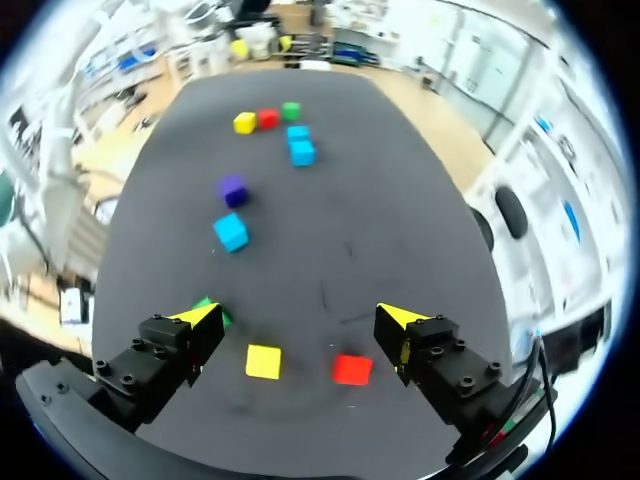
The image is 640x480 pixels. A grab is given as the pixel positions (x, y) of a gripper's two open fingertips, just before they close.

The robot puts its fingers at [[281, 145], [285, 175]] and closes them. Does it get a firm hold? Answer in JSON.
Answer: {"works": false, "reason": "misses"}

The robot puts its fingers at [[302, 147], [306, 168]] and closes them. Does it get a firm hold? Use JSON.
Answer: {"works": true}

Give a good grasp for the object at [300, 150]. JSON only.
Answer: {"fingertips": [[285, 158], [317, 157]]}

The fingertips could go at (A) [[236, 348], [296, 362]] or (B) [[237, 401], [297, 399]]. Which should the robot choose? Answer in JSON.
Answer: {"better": "A", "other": "misses"}

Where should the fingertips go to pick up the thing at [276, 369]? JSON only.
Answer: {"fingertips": [[240, 356], [290, 362]]}

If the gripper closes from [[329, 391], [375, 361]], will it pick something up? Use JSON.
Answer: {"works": true}

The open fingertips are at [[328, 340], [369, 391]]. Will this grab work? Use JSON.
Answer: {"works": true}

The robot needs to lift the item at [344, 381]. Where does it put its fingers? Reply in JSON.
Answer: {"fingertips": [[326, 366], [370, 370]]}

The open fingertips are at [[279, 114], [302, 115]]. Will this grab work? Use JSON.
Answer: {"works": true}

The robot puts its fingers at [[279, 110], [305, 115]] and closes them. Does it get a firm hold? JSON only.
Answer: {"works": true}

